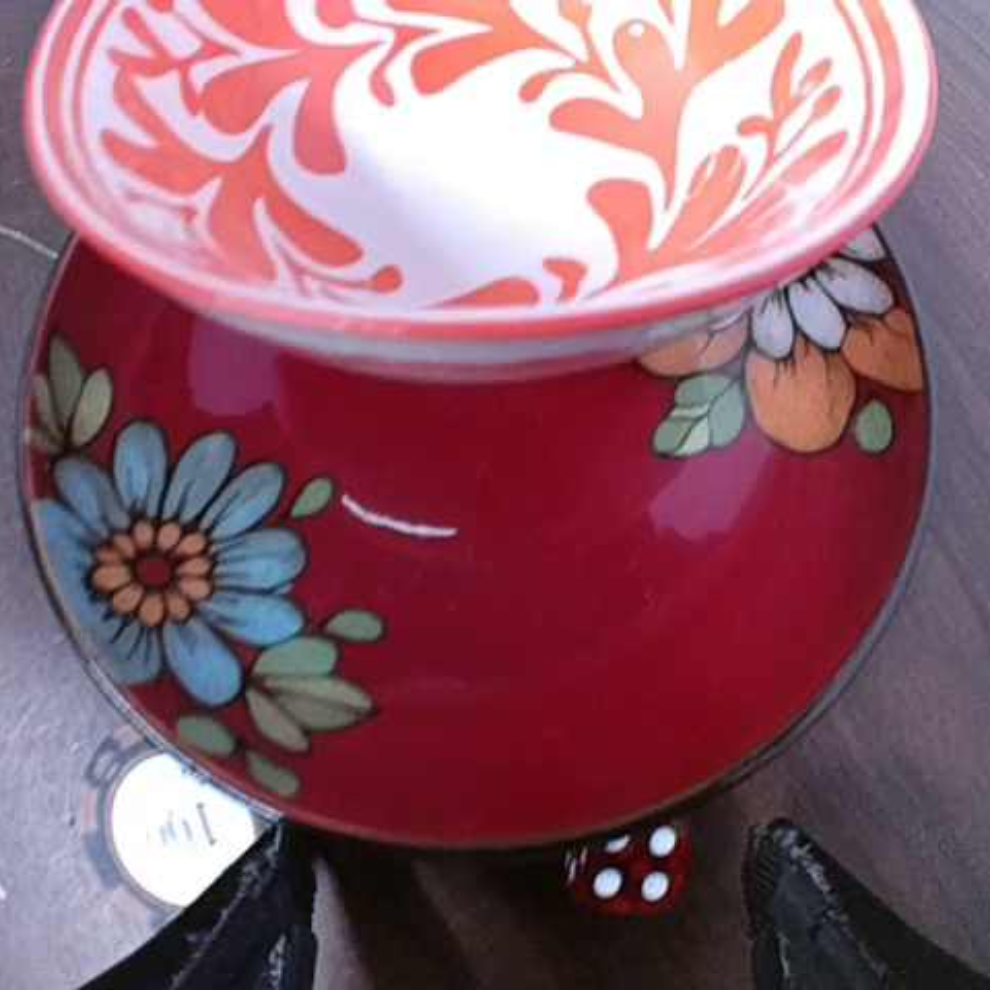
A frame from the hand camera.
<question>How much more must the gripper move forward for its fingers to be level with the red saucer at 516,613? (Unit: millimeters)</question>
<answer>Roughly 27 mm ahead of the tips.</answer>
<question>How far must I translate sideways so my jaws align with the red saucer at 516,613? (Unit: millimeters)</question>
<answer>Best guess: 2 mm to the left.</answer>
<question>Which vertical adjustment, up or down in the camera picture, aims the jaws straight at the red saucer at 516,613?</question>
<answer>Should be up.</answer>
